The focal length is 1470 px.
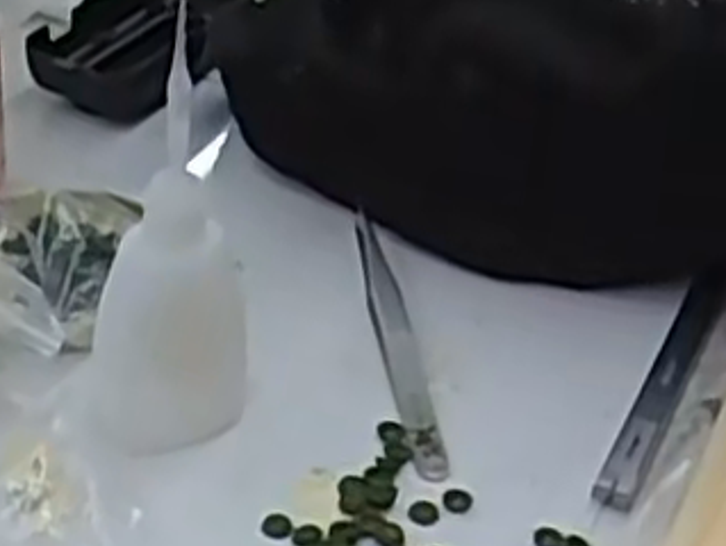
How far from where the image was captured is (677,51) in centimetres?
46.5

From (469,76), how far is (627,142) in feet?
0.178

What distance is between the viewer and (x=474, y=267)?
0.506m

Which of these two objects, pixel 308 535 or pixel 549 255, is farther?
pixel 549 255

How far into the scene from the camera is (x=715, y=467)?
16.58 inches

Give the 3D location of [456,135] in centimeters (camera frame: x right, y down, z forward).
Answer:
(2.9, -4.3, 47.1)

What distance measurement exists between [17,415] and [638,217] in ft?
0.689

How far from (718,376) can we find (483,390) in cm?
7.6

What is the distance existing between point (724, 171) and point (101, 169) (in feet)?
0.799

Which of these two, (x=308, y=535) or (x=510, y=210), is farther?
(x=510, y=210)

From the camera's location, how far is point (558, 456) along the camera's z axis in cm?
42.7

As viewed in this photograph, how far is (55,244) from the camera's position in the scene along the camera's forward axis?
1.523 feet

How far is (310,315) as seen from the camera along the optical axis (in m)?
0.486

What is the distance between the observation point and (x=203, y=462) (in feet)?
1.373

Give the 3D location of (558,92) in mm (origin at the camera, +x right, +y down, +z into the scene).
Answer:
(62, -57, 474)

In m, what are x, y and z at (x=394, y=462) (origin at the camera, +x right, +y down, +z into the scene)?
(0.009, 0.054, 0.419)

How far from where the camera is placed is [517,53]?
484 millimetres

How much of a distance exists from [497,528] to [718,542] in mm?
58

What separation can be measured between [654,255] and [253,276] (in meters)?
0.133

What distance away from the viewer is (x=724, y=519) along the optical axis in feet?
1.322
